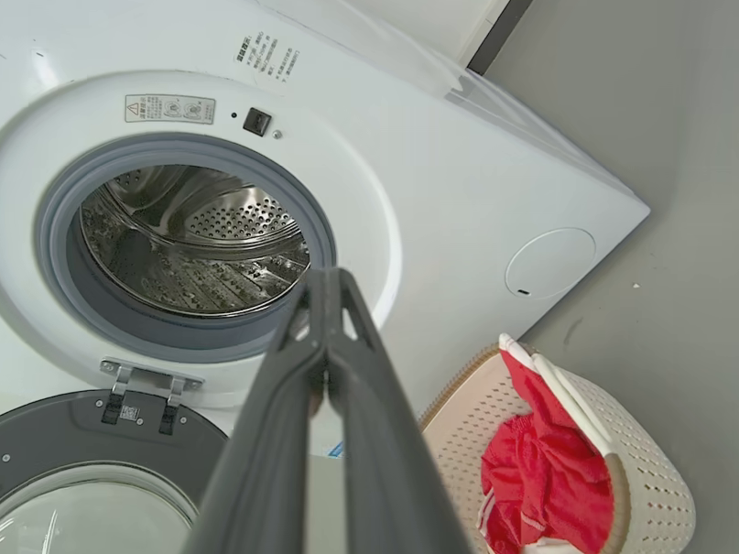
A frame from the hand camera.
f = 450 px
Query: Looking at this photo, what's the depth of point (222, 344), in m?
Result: ~0.637 m
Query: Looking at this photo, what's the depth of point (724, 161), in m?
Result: ~0.539 m
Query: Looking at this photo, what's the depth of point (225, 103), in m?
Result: ~0.404 m
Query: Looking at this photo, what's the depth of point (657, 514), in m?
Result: ~0.408 m
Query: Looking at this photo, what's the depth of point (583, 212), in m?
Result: ~0.546 m
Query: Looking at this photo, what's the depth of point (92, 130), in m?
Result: ~0.397 m
